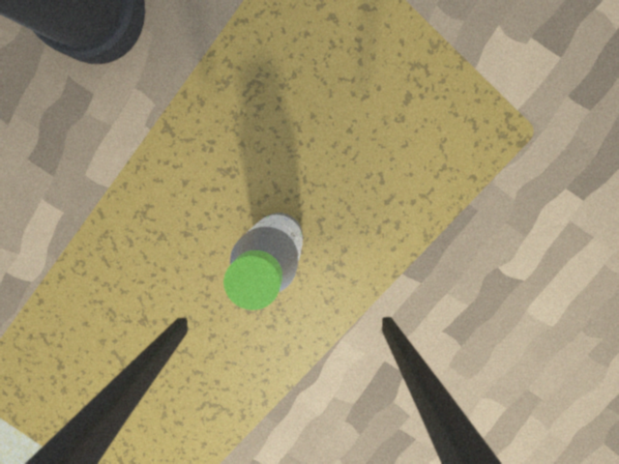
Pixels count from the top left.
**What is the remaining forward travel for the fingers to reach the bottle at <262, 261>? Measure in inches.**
0.5

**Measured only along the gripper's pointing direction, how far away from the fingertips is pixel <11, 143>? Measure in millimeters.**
147

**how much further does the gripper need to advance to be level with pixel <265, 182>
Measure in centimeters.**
13.9

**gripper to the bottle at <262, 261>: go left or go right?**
left

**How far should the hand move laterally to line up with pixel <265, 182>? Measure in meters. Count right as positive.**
-0.025

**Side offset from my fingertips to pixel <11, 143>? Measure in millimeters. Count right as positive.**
-249

